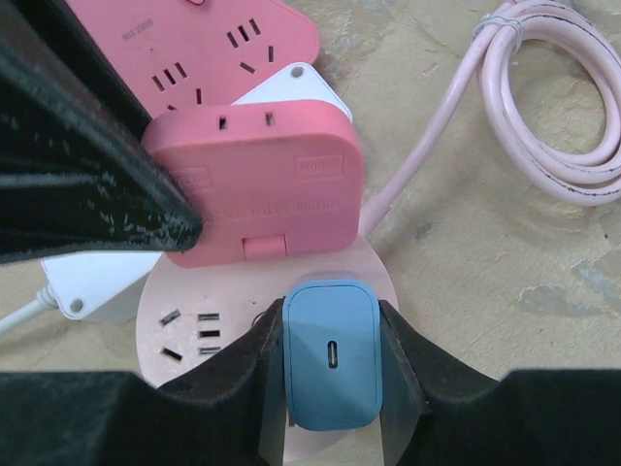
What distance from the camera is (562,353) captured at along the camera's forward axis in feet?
0.559

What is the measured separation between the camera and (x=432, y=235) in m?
0.199

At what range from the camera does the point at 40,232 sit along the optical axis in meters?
0.104

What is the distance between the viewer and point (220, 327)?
160 millimetres

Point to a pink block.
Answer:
[255,184]

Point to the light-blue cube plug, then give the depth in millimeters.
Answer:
(332,364), 118 millimeters

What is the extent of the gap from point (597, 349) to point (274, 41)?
0.205 meters

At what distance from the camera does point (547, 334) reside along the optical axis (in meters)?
0.174

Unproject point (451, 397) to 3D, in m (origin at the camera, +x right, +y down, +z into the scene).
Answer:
(0.020, 0.024, 0.059)

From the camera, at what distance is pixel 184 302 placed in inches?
6.31

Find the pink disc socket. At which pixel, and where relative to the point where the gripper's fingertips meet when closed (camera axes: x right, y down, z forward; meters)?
(212, 291), offset (-0.045, -0.006, 0.013)

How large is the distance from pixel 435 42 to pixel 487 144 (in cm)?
6.9

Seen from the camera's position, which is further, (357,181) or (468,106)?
(468,106)

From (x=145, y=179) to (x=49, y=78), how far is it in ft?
0.100

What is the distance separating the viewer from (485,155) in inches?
8.05

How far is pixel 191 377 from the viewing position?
0.270ft

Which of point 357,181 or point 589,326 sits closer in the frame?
point 357,181

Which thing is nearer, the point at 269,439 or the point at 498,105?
the point at 269,439

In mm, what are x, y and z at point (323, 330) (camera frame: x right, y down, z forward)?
(4, 27, 119)

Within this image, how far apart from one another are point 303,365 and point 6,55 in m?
0.093
